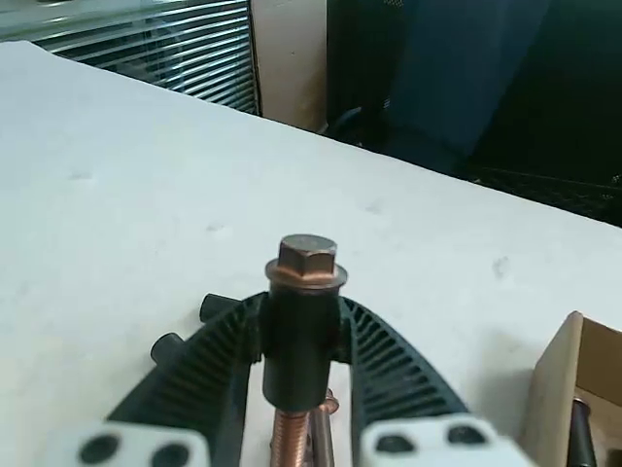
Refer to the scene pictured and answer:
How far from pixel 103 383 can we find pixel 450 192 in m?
0.335

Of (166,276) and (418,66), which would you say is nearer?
(166,276)

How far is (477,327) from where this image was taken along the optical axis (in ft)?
0.941

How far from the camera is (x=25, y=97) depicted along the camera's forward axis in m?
0.503

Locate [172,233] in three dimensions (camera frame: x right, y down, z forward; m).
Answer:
(-0.112, -0.001, 0.332)

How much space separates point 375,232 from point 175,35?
1041 millimetres

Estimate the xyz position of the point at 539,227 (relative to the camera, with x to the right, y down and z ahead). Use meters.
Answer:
(0.195, -0.006, 0.392)

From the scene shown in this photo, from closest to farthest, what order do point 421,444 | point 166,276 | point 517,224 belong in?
point 421,444 → point 166,276 → point 517,224

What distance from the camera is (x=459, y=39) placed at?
0.477 m

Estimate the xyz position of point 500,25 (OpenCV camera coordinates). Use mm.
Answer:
(186, -215, 456)

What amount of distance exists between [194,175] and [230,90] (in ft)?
3.568

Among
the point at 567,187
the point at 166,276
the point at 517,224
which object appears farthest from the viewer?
the point at 567,187

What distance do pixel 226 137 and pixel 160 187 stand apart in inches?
4.68

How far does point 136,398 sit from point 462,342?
230 millimetres

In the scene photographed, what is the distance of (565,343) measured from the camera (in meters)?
0.223

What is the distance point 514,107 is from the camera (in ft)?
1.883

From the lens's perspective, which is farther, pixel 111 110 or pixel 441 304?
pixel 111 110

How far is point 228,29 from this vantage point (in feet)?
4.311

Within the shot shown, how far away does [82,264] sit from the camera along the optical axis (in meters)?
0.296

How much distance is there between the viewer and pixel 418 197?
41.6 centimetres

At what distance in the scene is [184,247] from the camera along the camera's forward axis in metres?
0.321

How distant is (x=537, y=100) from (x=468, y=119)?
0.126 meters
